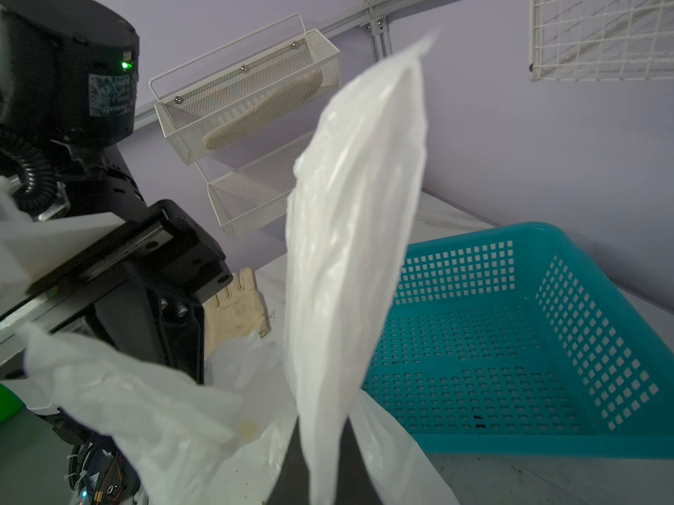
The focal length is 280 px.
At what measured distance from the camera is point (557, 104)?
394mm

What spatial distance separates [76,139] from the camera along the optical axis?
13.8cm

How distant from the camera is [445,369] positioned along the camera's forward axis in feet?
1.317

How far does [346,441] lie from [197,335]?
0.125 metres

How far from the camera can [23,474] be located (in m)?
0.483

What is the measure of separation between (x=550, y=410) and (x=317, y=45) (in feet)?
2.075

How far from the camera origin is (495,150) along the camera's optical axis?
515 mm

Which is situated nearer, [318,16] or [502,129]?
[502,129]

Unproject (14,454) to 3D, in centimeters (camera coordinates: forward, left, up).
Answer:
(51.9, 62.3, -36.6)

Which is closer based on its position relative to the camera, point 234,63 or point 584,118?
point 584,118

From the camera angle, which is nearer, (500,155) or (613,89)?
(613,89)

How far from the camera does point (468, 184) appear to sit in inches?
24.22

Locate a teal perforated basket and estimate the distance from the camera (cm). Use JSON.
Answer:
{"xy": [533, 350], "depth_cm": 38.7}

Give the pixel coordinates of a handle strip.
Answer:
[357, 219]

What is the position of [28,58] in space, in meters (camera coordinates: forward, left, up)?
(0.110, 0.132, 0.077)

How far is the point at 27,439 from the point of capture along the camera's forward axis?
535mm

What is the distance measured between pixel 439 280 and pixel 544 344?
14.6cm

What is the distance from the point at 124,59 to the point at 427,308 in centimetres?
46.0

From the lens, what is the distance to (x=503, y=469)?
1.034ft
